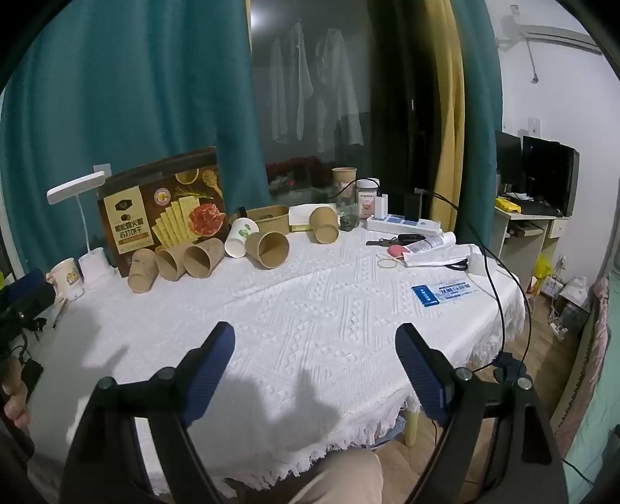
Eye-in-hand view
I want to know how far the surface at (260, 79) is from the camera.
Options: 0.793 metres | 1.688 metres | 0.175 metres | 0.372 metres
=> 0.793 metres
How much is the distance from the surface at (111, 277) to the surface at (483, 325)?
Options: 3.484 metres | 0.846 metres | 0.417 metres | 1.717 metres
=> 0.846 metres
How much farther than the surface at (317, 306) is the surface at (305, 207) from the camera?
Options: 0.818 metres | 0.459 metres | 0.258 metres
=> 0.258 metres
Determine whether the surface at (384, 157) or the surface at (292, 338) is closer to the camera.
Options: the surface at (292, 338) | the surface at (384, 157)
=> the surface at (292, 338)
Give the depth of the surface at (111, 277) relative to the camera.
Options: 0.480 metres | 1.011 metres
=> 0.480 metres
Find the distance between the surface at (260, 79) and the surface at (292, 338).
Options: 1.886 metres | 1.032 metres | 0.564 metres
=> 1.032 metres
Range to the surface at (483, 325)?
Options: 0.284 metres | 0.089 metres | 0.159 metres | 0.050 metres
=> 0.284 metres
